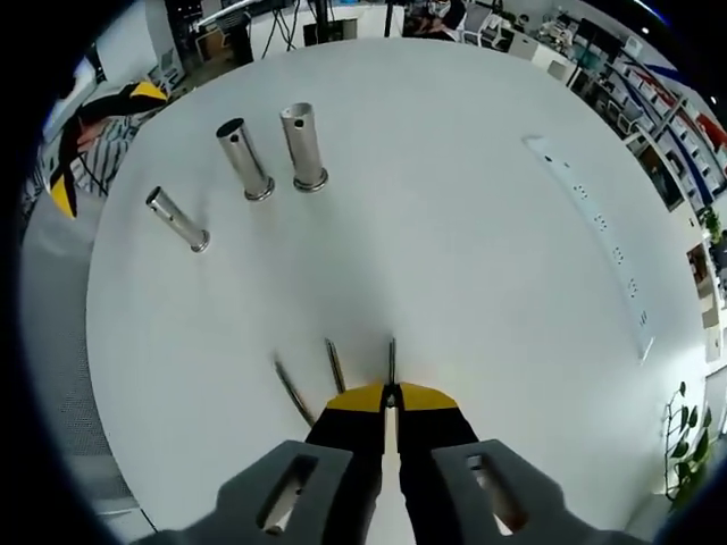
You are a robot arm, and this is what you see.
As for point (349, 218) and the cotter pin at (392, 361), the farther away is point (349, 218).
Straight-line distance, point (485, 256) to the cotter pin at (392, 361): 9 cm.
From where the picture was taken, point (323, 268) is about 14 cm away.
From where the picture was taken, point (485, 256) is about 15 cm away.
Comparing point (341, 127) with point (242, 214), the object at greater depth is point (341, 127).
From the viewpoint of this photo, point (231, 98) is 22 cm away.
